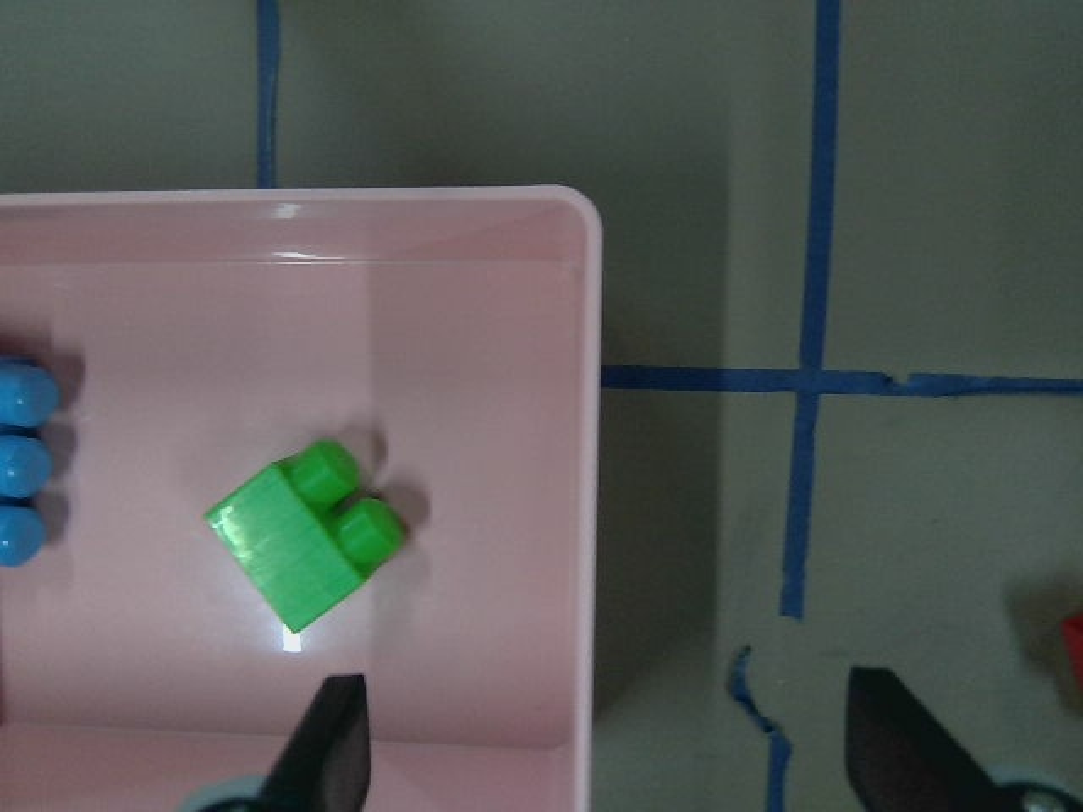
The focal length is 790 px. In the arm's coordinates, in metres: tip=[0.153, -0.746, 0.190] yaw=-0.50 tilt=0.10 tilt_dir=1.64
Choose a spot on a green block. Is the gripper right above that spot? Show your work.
Green block: pixel (307, 550)
Where the gripper would land: (599, 595)
Error right in the picture ≈ -0.119 m
Error up in the picture ≈ -0.003 m
Picture right, in the arm's axes = (cos(yaw), sin(yaw)) = (cos(-0.50), sin(-0.50)) = (0.878, -0.479)
Picture up, in the arm's axes = (-sin(yaw), cos(yaw)) = (0.479, 0.878)
Move = error right * picture right + error up * picture up = -0.119 * (0.878, -0.479) + (-0.003) * (0.479, 0.878) = (-0.106, 0.054) m
Goal = tip + move = (0.153, -0.746) + (-0.106, 0.054) = (0.047, -0.692) m
Length of the move = sqrt((-0.106)^2 + 0.054^2) = 0.119 m
Lined up (within 0.02 m)? 0.119 >= 0.02, so no
